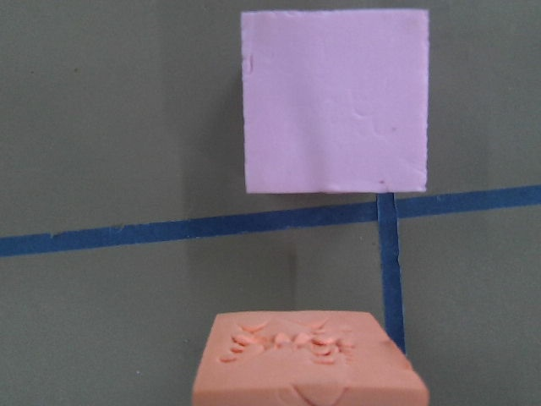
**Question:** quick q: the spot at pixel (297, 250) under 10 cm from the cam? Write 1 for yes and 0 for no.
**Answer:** 0

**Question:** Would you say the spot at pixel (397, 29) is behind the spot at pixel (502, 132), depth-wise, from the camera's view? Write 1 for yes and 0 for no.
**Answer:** 0

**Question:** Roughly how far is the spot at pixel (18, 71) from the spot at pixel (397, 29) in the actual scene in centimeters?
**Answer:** 17 cm

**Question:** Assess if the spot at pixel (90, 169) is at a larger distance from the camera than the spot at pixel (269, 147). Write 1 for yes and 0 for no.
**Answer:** 1

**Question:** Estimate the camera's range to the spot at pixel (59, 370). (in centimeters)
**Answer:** 20 cm

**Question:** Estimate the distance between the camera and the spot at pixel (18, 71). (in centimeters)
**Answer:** 19 cm

